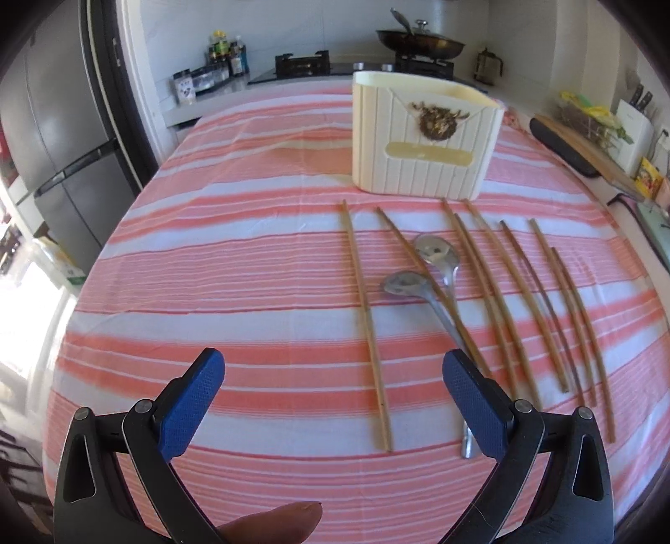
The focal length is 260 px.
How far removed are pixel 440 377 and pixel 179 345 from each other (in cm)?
19.6

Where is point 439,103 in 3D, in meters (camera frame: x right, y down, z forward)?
(0.097, -0.159, 0.183)

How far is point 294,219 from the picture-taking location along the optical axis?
0.254m

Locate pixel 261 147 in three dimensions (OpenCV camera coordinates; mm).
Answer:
(-116, -209, 369)

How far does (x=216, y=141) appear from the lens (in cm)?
42.0

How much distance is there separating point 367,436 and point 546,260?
25.7 cm

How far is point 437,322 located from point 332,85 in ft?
2.006

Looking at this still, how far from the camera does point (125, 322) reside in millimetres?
184

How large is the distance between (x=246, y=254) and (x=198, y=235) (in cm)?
7.0

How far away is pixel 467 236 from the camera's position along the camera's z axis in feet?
0.758

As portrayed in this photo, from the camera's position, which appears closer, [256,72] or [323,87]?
[323,87]

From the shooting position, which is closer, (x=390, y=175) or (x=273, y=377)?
(x=273, y=377)

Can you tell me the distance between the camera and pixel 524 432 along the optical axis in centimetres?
4.9

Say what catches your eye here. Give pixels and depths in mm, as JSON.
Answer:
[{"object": "white holder", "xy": [423, 138], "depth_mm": 216}, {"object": "striped cloth", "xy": [210, 293], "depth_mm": 203}]

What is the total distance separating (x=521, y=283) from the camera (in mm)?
194

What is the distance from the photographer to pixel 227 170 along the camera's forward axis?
32.8 centimetres

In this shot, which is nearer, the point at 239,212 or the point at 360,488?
the point at 360,488

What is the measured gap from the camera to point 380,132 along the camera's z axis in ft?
0.716
